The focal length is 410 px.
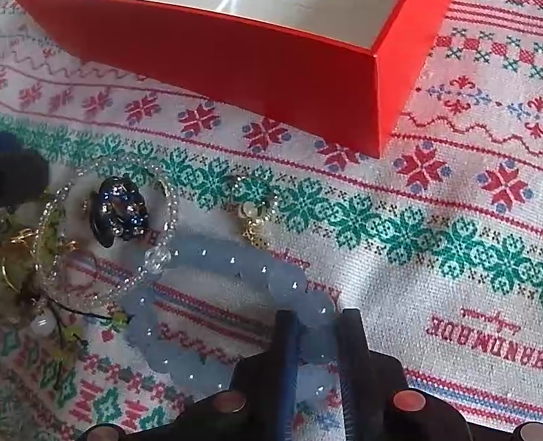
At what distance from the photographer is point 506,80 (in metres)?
0.11

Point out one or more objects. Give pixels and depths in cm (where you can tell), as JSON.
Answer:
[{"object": "blue bead bracelet", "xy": [217, 263]}, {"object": "empty red box", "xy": [217, 62], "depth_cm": 11.1}]

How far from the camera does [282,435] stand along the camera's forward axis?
0.07 m

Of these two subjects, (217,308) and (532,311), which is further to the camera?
(217,308)

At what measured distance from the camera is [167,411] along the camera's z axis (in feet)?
0.35

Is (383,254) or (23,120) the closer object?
(383,254)

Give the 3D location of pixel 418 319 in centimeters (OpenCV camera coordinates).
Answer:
(3.7, 2.6, 9.8)

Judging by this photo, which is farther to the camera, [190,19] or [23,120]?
[23,120]

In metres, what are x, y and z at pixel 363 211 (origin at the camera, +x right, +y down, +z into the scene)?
(0.025, -0.002, 0.112)

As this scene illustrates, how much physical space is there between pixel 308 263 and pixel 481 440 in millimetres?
64

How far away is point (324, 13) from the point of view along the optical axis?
0.333 feet

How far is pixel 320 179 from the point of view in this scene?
0.12 metres

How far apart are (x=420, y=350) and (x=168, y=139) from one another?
103 millimetres

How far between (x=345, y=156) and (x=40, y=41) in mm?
167

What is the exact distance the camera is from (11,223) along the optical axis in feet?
0.47

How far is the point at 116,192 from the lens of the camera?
12.6cm

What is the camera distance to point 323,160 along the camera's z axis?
0.12 meters
